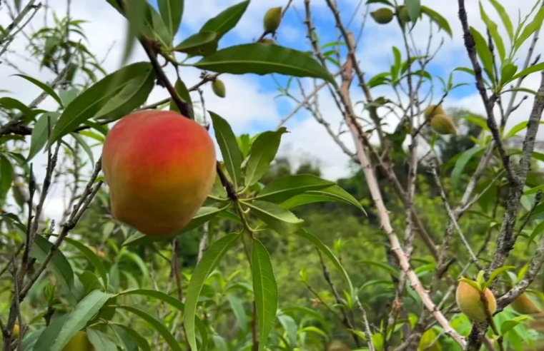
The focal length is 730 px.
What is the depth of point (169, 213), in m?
0.43
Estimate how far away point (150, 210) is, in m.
0.43
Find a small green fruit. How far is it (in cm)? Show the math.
Location: (474, 302)
Edge pixels: (457, 290), (492, 314)
Apparent size = √((492 − 457)² + (314 − 290)²) = 42 px
Real size ≈ 3.7 cm
Distance from the camera = focal length × real size / apparent size = 730 × 3.7 / 42 = 64.3 cm
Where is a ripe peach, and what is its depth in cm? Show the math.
Location: (158, 170)
Edge pixels: (155, 235), (161, 112)
Apparent size = √((161 − 155)² + (235 − 112)²) = 123 px
Real size ≈ 7.4 cm
Distance from the camera = focal length × real size / apparent size = 730 × 7.4 / 123 = 43.9 cm
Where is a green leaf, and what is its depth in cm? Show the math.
Location: (264, 61)
Edge pixels: (198, 61), (325, 68)
Apparent size = √((325 − 198)² + (68 − 61)²) = 127 px
Real size ≈ 7.9 cm
Distance from the camera = focal length × real size / apparent size = 730 × 7.9 / 127 = 45.4 cm
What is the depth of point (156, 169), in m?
0.43
